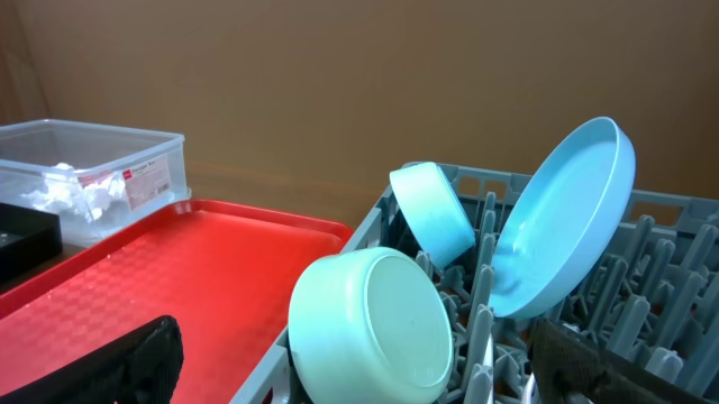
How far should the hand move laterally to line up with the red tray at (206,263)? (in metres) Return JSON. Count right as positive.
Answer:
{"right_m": -0.182}
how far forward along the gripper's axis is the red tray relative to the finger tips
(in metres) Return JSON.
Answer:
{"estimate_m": 0.293}
